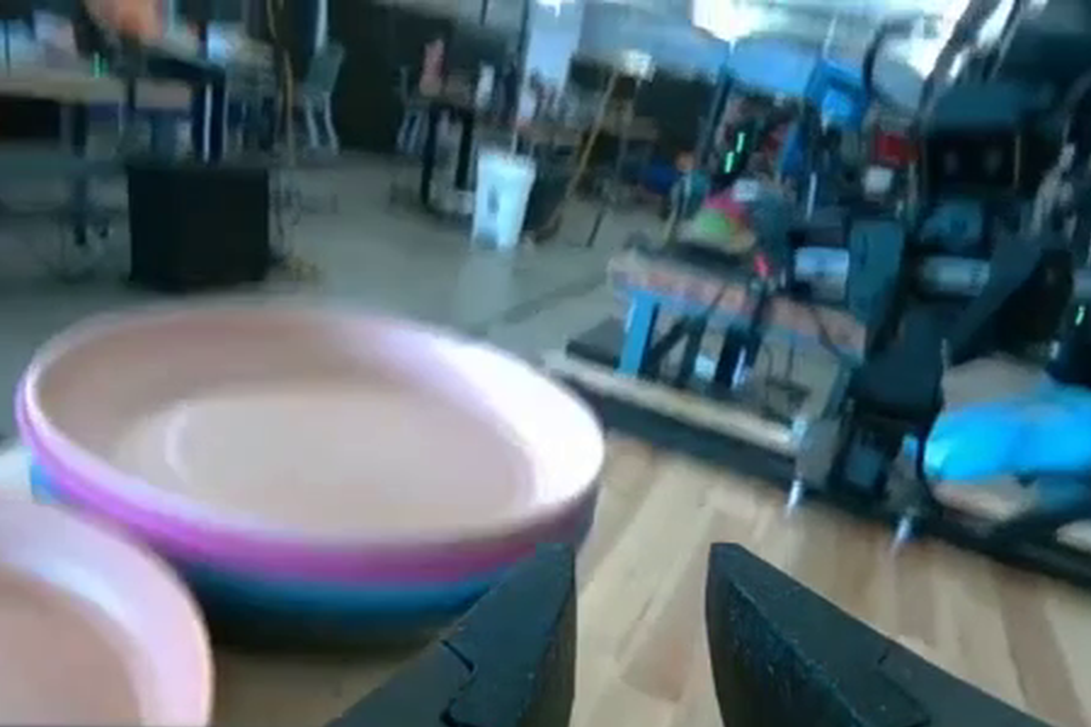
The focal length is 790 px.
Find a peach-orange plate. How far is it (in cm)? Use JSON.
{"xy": [345, 459], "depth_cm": 30.1}
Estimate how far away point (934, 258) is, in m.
0.407
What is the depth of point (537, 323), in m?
4.237
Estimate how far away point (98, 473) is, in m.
0.201
